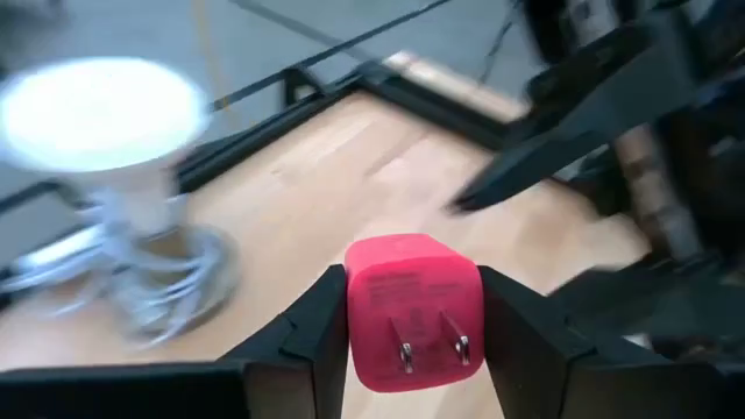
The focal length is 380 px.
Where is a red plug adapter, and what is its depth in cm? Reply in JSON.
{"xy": [414, 292], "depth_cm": 9.0}
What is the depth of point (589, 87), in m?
0.133
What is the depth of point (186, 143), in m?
0.191
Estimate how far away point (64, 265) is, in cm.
26.4
